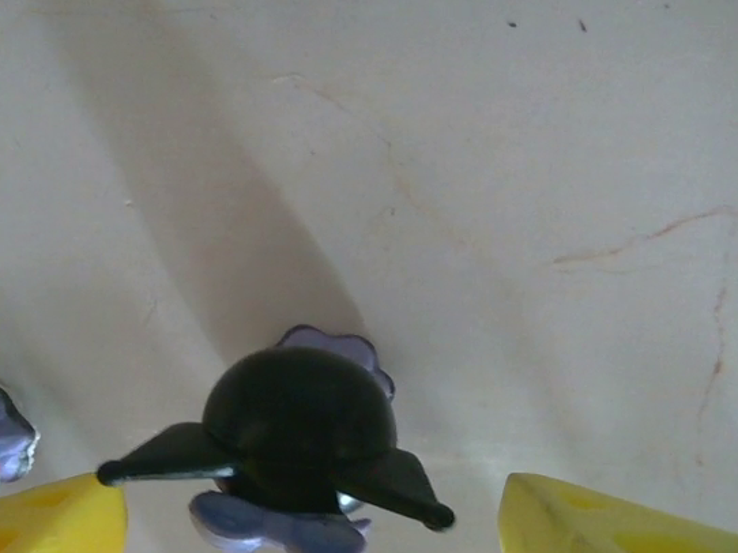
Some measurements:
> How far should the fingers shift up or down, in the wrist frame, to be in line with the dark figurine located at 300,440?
1.4 cm up.
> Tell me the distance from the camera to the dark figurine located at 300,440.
About 8.8 cm.
